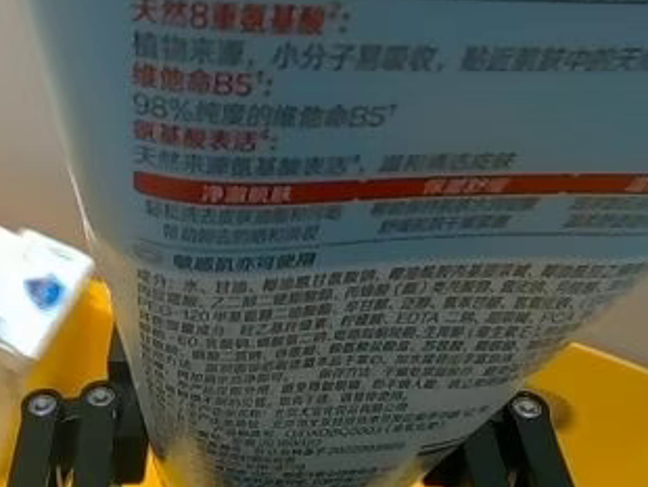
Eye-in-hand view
<question>distance the tall light-blue squeeze tube @ (433, 67) and pixel (40, 101)
Reply in plain English.</question>
<answer>About 31.8 cm, straight-line.</answer>
<question>Pixel (626, 80) to pixel (527, 95), how far? Reply in plain English.</question>
<answer>About 0.7 cm apart.</answer>
<question>Which is the closer of the two, the tall light-blue squeeze tube @ (433, 67) or pixel (329, 446)? Reply in plain English.</question>
<answer>The tall light-blue squeeze tube @ (433, 67) is closer to the camera.</answer>
<question>Give an estimate of the distance between pixel (329, 446) and pixel (203, 155). Reply in plain English.</question>
<answer>roughly 5.8 cm</answer>
<question>If you measured straight from pixel (299, 412) to pixel (195, 122) with a ruler, what would you get? Reply in plain English.</question>
<answer>Roughly 5.0 cm.</answer>
<question>Is the distance from the camera to pixel (527, 95) smaller than the distance from the camera to pixel (299, 412)?</question>
<answer>yes</answer>
<question>What's the depth of pixel (203, 155) in this frame? Reply in plain English.</question>
<answer>Around 6.4 cm.</answer>
